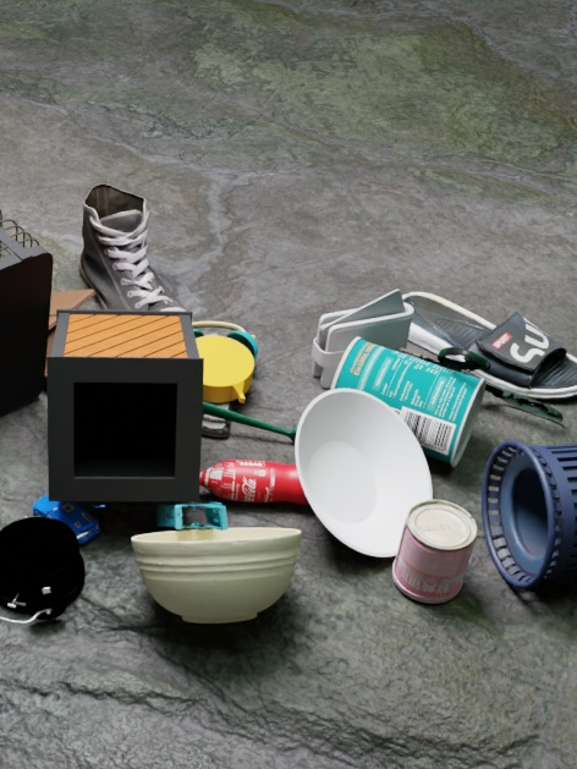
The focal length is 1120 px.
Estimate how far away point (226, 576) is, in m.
0.952
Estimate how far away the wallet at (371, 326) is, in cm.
128.8
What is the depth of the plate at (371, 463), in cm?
111.8
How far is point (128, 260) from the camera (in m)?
1.317
